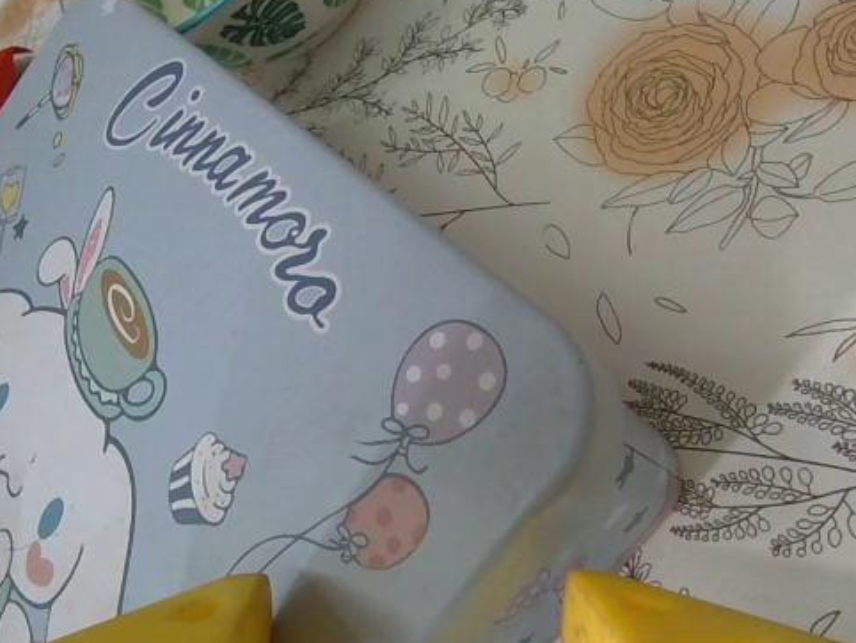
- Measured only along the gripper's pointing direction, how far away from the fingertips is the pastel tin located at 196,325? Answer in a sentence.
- Counting only the direction the gripper points, the pastel tin located at 196,325 is ahead of the jaw tips by 38 mm.
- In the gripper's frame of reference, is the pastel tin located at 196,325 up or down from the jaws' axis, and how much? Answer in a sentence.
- In the gripper's own frame, the vertical correction needed to align with the pastel tin located at 196,325 is 25 mm up.
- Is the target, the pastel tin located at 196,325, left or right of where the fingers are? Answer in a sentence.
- With the gripper as reference, the pastel tin located at 196,325 sits to the left.
